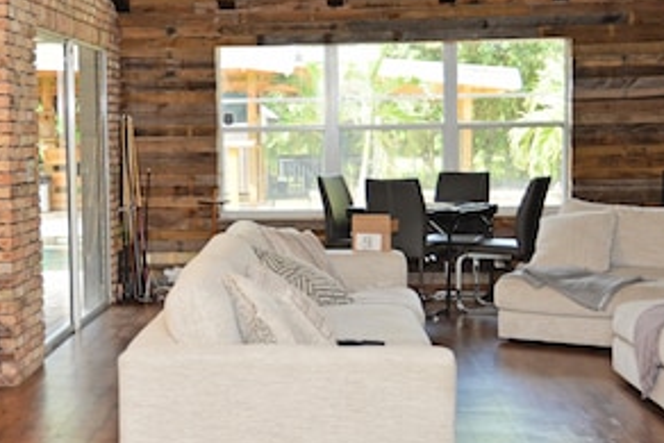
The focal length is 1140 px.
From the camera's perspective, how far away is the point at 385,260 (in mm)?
7150

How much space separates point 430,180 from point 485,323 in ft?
7.56

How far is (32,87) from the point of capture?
669 centimetres

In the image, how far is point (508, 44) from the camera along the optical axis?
33.4 feet

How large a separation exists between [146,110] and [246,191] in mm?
1200

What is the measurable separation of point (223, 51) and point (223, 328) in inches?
248

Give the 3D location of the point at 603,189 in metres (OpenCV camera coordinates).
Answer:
(2.26, -0.27, 9.99)

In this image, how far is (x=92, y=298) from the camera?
28.5 ft

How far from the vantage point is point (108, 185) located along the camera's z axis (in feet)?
30.2

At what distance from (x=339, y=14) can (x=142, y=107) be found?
189 centimetres

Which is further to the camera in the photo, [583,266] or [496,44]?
[496,44]

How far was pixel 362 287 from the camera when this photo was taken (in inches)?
276

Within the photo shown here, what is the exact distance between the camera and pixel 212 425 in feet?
13.5

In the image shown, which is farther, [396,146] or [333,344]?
[396,146]

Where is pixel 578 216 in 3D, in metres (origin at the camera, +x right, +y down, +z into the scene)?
(1.66, -0.03, 8.04)

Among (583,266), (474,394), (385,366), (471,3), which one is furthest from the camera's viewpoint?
(471,3)

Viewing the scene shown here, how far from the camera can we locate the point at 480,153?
406 inches

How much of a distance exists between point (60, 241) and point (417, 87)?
12.8 feet

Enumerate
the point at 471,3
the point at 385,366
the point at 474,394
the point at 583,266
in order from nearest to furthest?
the point at 385,366 < the point at 474,394 < the point at 583,266 < the point at 471,3

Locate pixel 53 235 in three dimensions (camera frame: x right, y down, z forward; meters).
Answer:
(-1.89, 0.09, 7.61)

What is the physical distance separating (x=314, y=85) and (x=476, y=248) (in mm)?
2499

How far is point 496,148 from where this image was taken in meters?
10.3

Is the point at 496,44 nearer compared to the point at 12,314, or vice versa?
the point at 12,314
